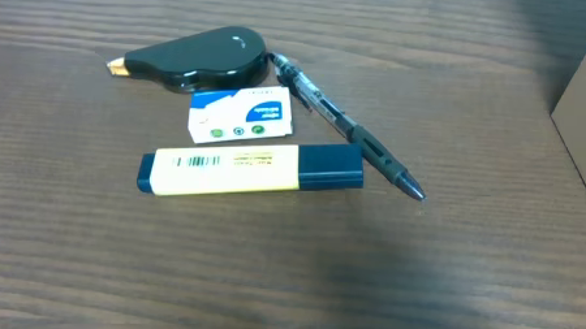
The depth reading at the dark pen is 0.26 m.
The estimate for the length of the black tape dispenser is 0.10 m.
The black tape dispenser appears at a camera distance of 0.25 m.
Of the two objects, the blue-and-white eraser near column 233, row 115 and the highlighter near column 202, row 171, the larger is the highlighter.
